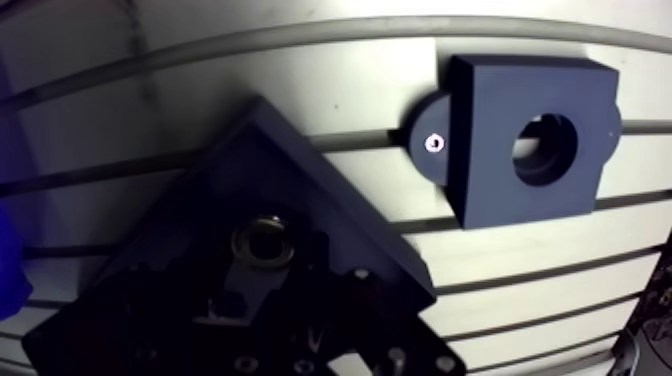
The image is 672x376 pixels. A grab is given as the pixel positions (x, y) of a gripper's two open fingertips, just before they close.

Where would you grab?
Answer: [[450, 215], [507, 36]]

